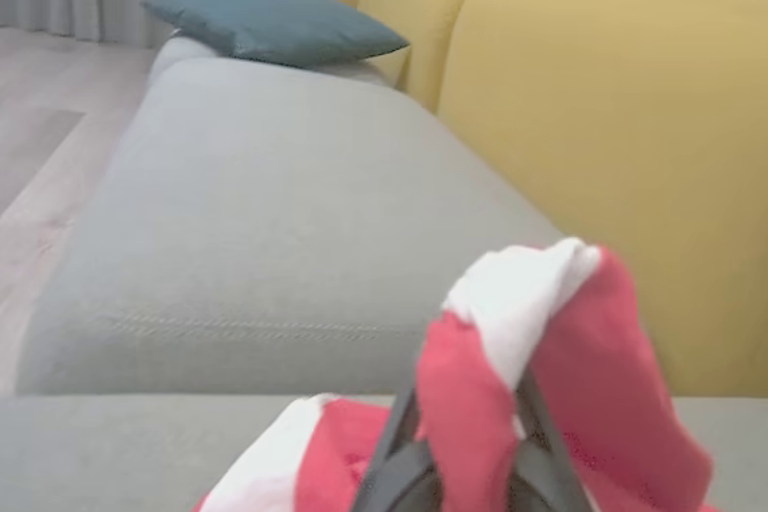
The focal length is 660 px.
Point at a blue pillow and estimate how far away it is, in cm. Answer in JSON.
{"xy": [276, 24], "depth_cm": 146.7}
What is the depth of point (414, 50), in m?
1.69
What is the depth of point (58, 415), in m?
0.32
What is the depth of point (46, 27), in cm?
304.5
